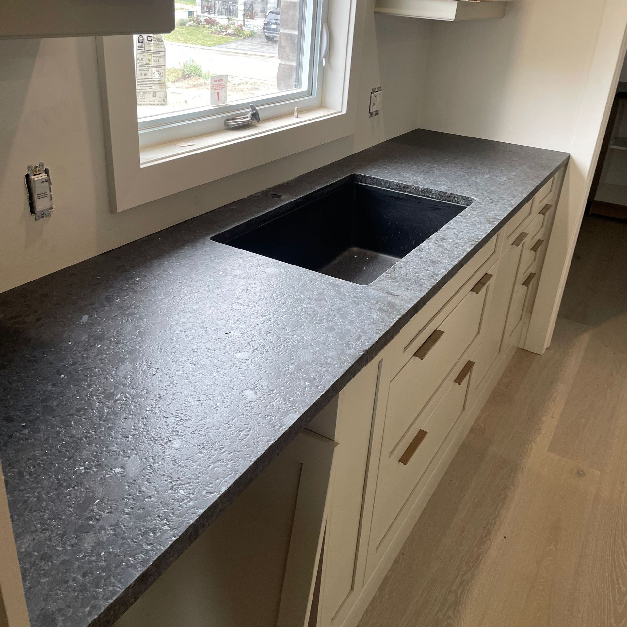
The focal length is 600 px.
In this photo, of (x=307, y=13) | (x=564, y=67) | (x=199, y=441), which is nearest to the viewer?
(x=199, y=441)

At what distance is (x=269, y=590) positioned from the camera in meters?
1.10

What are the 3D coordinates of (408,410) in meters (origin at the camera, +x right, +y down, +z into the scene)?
(0.23, 0.23, 1.43)

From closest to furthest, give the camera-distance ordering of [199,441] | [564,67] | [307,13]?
[199,441] → [307,13] → [564,67]

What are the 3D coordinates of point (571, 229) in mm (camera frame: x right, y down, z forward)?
(1062, -344, 2469)

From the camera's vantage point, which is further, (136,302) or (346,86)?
(346,86)

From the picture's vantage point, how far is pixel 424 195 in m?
1.83

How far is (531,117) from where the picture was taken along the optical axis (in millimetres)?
2393

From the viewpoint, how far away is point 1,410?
82 centimetres

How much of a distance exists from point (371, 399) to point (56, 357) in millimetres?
577

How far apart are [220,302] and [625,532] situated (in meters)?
1.47

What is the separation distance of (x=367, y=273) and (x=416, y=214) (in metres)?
0.24

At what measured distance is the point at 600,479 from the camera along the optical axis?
2.02 metres

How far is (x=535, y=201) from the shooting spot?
6.88ft

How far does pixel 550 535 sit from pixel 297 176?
1329 millimetres

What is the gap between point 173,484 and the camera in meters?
0.72

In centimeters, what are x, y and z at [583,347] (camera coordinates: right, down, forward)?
(125, 16, 279)

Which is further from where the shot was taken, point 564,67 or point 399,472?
point 564,67

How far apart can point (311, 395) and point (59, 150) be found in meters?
0.68

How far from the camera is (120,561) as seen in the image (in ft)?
2.02

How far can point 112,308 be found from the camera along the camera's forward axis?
1099 millimetres

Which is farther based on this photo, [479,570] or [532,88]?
[532,88]

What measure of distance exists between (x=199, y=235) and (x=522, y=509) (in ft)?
4.29
